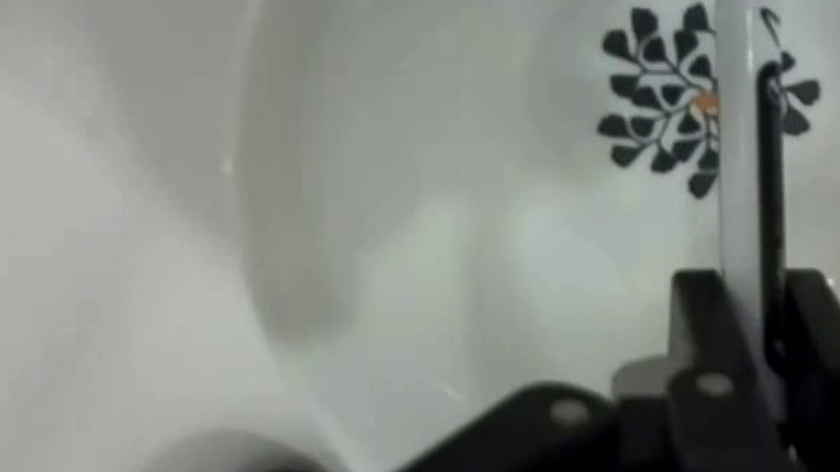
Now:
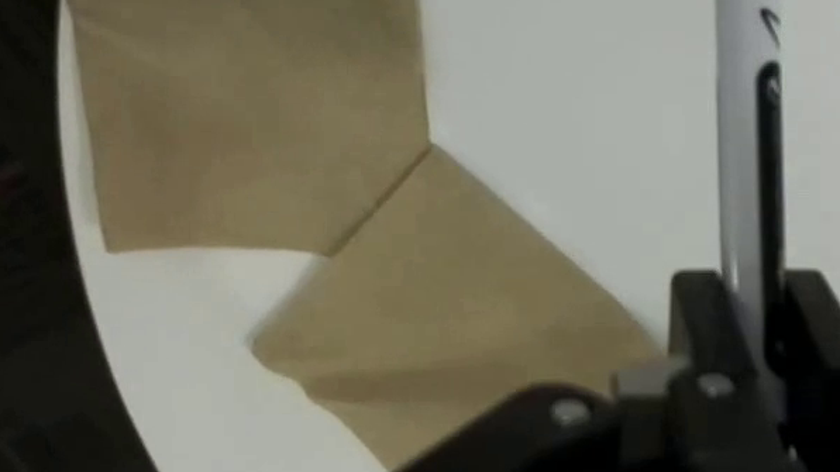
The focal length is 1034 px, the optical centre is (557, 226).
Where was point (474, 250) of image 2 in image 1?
out of view
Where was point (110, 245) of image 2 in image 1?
out of view
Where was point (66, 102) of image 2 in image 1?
out of view
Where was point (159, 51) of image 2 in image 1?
out of view
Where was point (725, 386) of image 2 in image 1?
on the gripper
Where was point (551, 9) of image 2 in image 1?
out of view
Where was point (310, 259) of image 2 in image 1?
out of view
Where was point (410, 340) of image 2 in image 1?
out of view
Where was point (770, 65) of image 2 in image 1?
moved
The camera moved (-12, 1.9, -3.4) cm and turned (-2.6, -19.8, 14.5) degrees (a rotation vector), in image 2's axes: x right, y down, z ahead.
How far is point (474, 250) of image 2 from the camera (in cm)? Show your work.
Same point in image 1: out of view, so can't triangulate
Depth by eye ≈ 30.8 cm
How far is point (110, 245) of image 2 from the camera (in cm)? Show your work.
Same point in image 1: out of view, so can't triangulate
Depth by eye ≈ 32.6 cm
